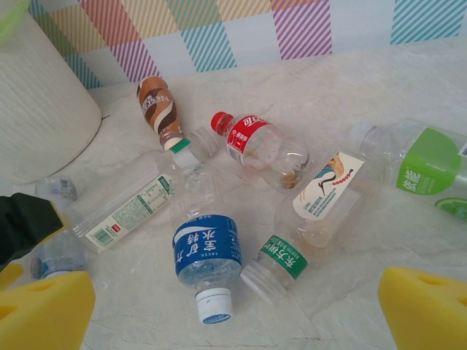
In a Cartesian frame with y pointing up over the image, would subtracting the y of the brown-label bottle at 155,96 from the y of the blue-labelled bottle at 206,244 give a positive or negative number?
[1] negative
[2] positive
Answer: [1] negative
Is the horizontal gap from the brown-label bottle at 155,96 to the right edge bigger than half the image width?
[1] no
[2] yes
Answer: [2] yes
